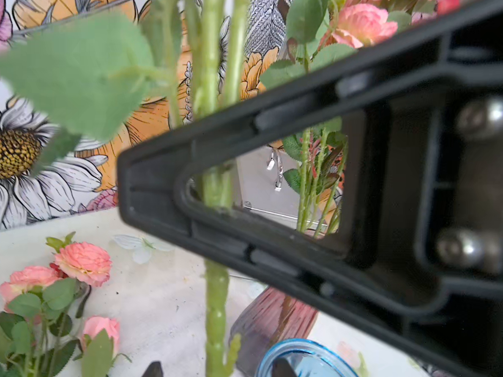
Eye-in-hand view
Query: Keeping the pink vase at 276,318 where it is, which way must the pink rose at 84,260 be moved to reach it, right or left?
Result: right
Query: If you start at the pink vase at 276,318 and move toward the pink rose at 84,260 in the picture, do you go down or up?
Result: up
